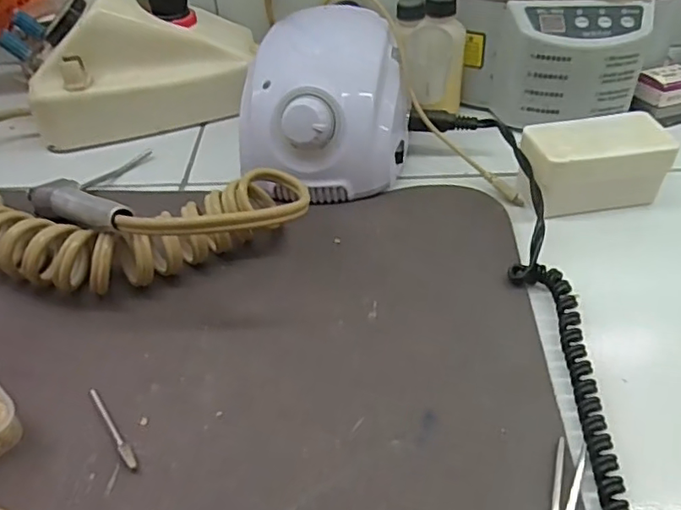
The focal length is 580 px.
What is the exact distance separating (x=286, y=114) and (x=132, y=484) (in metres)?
0.204

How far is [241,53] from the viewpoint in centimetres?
43.6

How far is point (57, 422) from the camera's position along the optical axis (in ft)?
0.847

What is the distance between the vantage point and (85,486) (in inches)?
9.34

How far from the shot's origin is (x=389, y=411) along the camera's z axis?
0.847 feet

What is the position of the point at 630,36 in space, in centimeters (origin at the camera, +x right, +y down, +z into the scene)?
(19.0, -14.3, 37.7)

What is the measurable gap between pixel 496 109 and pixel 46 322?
0.335 meters

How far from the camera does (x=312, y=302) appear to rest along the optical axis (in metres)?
0.309

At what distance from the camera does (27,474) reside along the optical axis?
0.242 metres

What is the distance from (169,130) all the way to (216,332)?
8.18 inches

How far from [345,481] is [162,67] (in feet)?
1.058

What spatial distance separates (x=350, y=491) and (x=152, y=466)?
0.271ft

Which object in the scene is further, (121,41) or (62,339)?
(121,41)

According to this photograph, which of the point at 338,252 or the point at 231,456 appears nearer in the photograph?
the point at 231,456

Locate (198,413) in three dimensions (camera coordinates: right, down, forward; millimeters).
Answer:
(-63, 71, 262)

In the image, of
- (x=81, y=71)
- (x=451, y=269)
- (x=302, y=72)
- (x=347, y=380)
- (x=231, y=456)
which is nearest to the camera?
(x=231, y=456)

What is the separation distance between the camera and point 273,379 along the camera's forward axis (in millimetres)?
274

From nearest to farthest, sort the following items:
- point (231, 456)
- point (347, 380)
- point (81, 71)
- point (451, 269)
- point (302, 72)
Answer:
point (231, 456) → point (347, 380) → point (451, 269) → point (302, 72) → point (81, 71)

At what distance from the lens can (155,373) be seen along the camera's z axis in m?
0.278

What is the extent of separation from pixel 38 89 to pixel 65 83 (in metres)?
0.026

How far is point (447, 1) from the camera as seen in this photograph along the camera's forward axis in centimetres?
39.5

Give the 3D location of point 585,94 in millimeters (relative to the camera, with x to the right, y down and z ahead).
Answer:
(168, -110, 396)

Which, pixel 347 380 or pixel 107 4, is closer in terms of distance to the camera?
pixel 347 380
